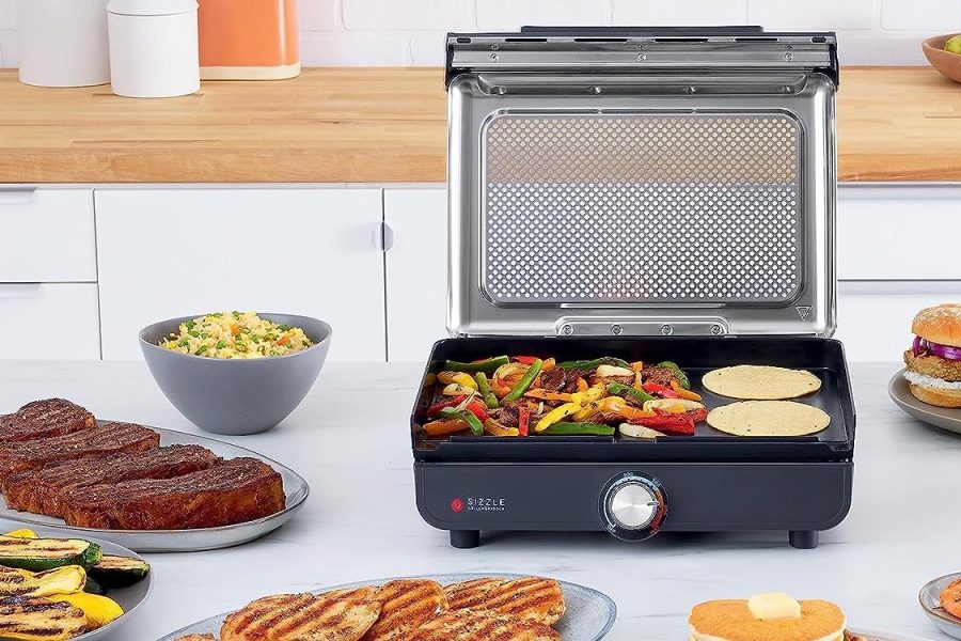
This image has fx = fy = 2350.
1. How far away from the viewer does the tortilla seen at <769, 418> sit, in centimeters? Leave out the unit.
197
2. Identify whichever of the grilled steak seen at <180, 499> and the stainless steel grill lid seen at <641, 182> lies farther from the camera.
stainless steel grill lid
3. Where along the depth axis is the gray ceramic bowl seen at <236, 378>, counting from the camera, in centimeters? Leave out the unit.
208
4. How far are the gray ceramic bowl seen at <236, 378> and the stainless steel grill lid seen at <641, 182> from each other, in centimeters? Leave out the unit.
42
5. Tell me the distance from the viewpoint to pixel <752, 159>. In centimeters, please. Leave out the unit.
217
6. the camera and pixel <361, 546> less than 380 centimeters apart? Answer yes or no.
yes
